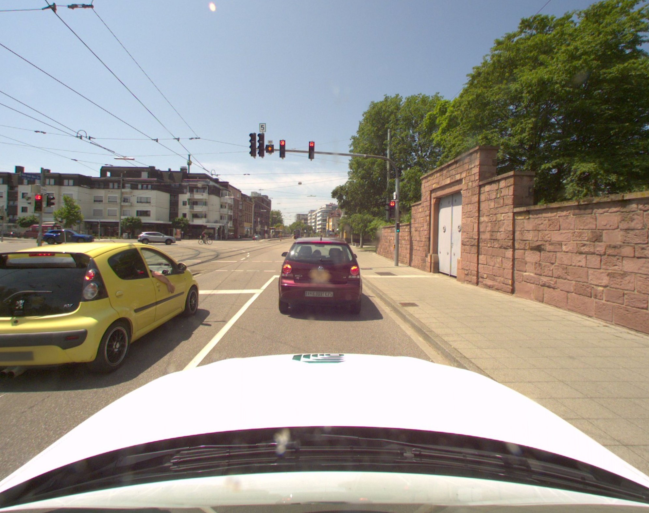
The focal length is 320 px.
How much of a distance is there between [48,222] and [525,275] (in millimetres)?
79013

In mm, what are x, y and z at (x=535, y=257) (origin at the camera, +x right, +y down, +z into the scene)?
(4376, 14, 6802)

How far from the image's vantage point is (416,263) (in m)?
14.4

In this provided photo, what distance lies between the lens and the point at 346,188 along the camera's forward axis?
26908 millimetres

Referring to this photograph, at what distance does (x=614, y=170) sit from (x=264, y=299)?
1366cm

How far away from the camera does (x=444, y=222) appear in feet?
39.2

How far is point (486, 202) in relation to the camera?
854cm

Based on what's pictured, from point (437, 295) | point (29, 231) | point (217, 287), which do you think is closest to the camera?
point (437, 295)

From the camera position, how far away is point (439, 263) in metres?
12.4

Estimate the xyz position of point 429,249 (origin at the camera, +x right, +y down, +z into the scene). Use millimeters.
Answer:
(4158, -294, 12824)

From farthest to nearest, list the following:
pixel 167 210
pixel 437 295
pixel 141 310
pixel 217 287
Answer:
pixel 167 210, pixel 217 287, pixel 437 295, pixel 141 310

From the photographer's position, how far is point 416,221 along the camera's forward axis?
47.4 ft

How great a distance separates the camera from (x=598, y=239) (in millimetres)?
5296

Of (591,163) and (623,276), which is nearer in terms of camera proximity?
(623,276)

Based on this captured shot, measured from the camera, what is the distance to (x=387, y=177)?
2496 centimetres

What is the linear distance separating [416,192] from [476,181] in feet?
40.0

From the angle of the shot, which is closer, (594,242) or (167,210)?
(594,242)

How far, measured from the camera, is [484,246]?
8720mm

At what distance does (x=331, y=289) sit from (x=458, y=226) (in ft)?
21.9

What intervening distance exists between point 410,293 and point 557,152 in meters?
10.4

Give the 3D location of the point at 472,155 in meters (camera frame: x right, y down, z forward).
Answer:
(4.26, -2.90, 9.16)

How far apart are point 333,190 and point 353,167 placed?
3.43 metres
